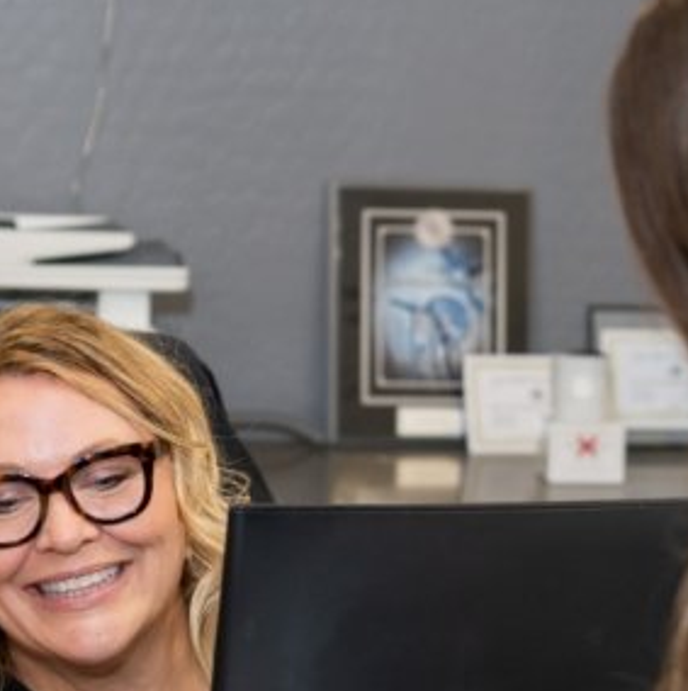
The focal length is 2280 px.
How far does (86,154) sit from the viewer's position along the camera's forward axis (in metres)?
4.15

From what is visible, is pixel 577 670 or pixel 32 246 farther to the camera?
pixel 32 246

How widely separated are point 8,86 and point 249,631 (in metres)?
2.86

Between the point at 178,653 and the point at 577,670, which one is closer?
the point at 577,670

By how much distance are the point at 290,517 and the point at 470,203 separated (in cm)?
289

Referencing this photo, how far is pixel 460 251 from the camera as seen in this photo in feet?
13.9

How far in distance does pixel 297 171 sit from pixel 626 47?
3.13 meters

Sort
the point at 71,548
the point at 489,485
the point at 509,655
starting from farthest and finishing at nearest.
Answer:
1. the point at 489,485
2. the point at 71,548
3. the point at 509,655

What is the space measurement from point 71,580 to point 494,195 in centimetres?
237

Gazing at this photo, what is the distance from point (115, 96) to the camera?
13.6ft

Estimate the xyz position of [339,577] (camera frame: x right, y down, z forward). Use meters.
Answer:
(0.00, 0.14, 1.39)

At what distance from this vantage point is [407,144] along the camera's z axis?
425 centimetres

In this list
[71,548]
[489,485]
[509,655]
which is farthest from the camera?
[489,485]

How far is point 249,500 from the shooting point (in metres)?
2.28

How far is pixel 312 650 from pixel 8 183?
2.85 metres

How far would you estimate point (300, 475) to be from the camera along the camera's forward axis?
12.5 feet

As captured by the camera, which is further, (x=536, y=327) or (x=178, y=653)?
(x=536, y=327)

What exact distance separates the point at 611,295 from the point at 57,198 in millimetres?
1069

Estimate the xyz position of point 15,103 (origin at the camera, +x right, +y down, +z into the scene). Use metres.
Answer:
(-0.58, -0.43, 4.12)

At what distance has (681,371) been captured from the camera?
14.0ft

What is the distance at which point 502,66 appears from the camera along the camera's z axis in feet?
14.0

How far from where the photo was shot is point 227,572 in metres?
1.38

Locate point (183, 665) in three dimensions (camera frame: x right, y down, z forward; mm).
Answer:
(-147, 293, 2084)
